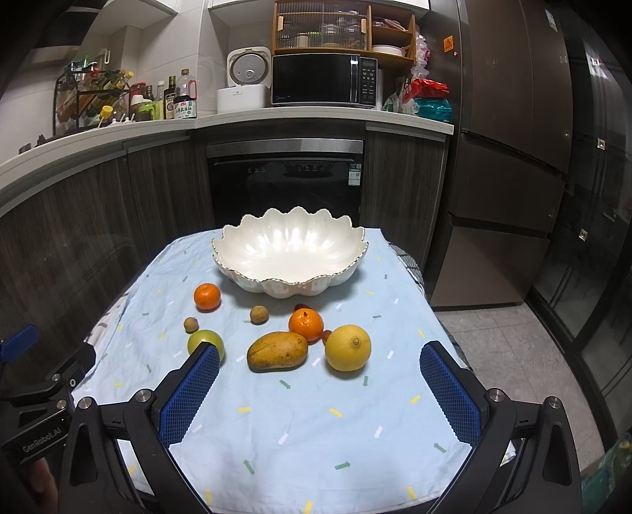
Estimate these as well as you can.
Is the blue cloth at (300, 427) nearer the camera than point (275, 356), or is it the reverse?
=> the blue cloth at (300, 427)
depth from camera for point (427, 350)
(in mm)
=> approx. 100 mm
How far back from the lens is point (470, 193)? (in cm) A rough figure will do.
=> approx. 77 cm
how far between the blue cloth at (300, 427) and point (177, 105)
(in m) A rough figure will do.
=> approx. 1.09 m
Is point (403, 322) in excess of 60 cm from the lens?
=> no
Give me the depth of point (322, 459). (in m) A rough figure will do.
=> approx. 0.18 m
